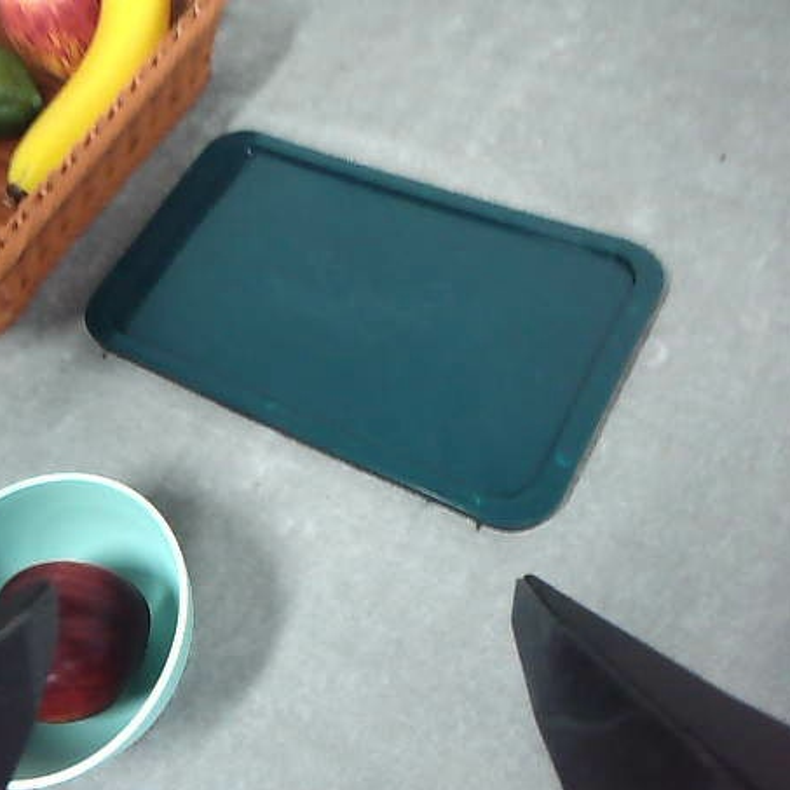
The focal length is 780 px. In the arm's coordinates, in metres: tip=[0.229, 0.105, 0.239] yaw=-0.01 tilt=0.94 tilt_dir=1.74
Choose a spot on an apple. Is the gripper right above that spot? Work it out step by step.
Apple: pixel (102, 609)
Spot straight below the gripper: (412, 781)
Offset right in the image ≈ -0.113 m
Offset up in the image ≈ 0.058 m
Image right, in the arm's axes = (cos(yaw), sin(yaw)) = (cos(-0.01), sin(-0.01)) = (1.000, -0.010)
Image up, in the arm's axes = (-sin(yaw), cos(yaw)) = (0.010, 1.000)
Move = offset right · image right + offset up · image up = -0.113 · (1.000, -0.010) + 0.058 · (0.010, 1.000) = (-0.112, 0.059) m
Target = tip + move = (0.229, 0.105) + (-0.112, 0.059) = (0.117, 0.164) m
Distance to move = √((-0.112)² + 0.059²) = 0.127 m
Lined up (within 0.02 m)? 0.127 ≥ 0.02, so no
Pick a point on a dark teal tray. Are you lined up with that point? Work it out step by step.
Dark teal tray: pixel (442, 339)
Spot straight below the gripper: (412, 781)
Offset right in the image ≈ 0.031 m
Offset up in the image ≈ 0.195 m
Image right, in the arm's axes = (cos(yaw), sin(yaw)) = (cos(-0.01), sin(-0.01)) = (1.000, -0.010)
Image up, in the arm's axes = (-sin(yaw), cos(yaw)) = (0.010, 1.000)
Move = offset right · image right + offset up · image up = 0.031 · (1.000, -0.010) + 0.195 · (0.010, 1.000) = (0.033, 0.195) m
Target = tip + move = (0.229, 0.105) + (0.033, 0.195) = (0.262, 0.300) m
Distance to move = √(0.033² + 0.195²) = 0.198 m
Lined up (within 0.02 m)? 0.198 ≥ 0.02, so no
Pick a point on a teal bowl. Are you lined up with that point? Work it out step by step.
Teal bowl: pixel (89, 518)
Spot straight below the gripper: (412, 781)
Offset right in the image ≈ -0.135 m
Offset up in the image ≈ 0.108 m
Image right, in the arm's axes = (cos(yaw), sin(yaw)) = (cos(-0.01), sin(-0.01)) = (1.000, -0.010)
Image up, in the arm's axes = (-sin(yaw), cos(yaw)) = (0.010, 1.000)
Move = offset right · image right + offset up · image up = -0.135 · (1.000, -0.010) + 0.108 · (0.010, 1.000) = (-0.134, 0.109) m
Target = tip + move = (0.229, 0.105) + (-0.134, 0.109) = (0.095, 0.214) m
Distance to move = √((-0.134)² + 0.109²) = 0.173 m
Lined up (within 0.02 m)? 0.173 ≥ 0.02, so no
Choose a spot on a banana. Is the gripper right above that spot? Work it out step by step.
Banana: pixel (133, 27)
Spot straight below the gripper: (412, 781)
Offset right in the image ≈ -0.121 m
Offset up in the image ≈ 0.384 m
Image right, in the arm's axes = (cos(yaw), sin(yaw)) = (cos(-0.01), sin(-0.01)) = (1.000, -0.010)
Image up, in the arm's axes = (-sin(yaw), cos(yaw)) = (0.010, 1.000)
Move = offset right · image right + offset up · image up = -0.121 · (1.000, -0.010) + 0.384 · (0.010, 1.000) = (-0.117, 0.385) m
Target = tip + move = (0.229, 0.105) + (-0.117, 0.385) = (0.112, 0.490) m
Distance to move = √((-0.117)² + 0.385²) = 0.402 m
Lined up (within 0.02 m)? 0.402 ≥ 0.02, so no
